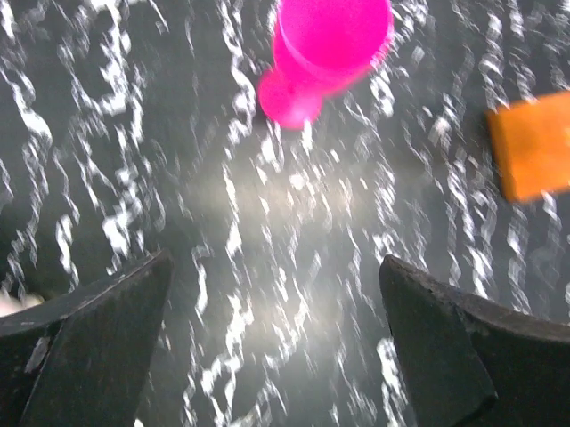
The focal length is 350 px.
Along the camera's viewing axis, the surface at (210, 373) is 39.2 cm out.
The depth of the surface at (496, 44) is 45.3 cm.
Looking at the surface at (233, 398) and the surface at (483, 361), the camera sits closer to the surface at (483, 361).
The z-distance from the camera to the surface at (175, 58) is 38.3 cm.
Looking through the camera, the surface at (533, 239) is about 46.5 cm away.
